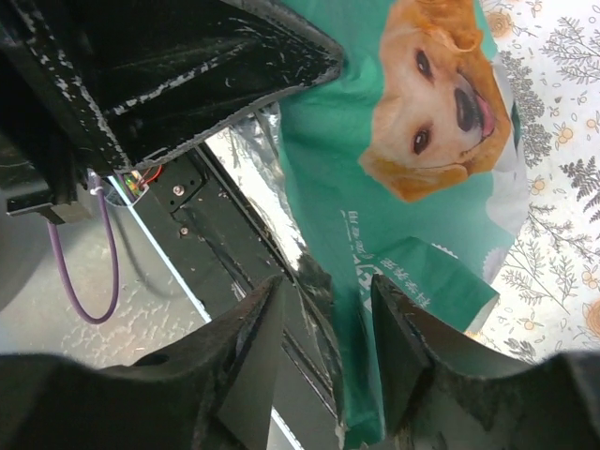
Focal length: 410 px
The z-distance from the camera to the spot at pixel (481, 101) is 0.212 m.
Compared with the spot at pixel (547, 23), the spot at pixel (113, 228) is farther from the lens by 0.181 m.
The camera sees the spot at pixel (1, 259) at a depth of 0.664 m.
From where the picture was taken, the spot at pixel (82, 276) is about 0.608 m away.
Seen from the camera, the spot at pixel (579, 146) lies at a depth of 0.401 m.
In this image, the depth of the spot at pixel (345, 231) is roughly 0.180 m.
The direct distance between the spot at pixel (345, 231) and the spot at pixel (113, 228) works out to 0.501 m.
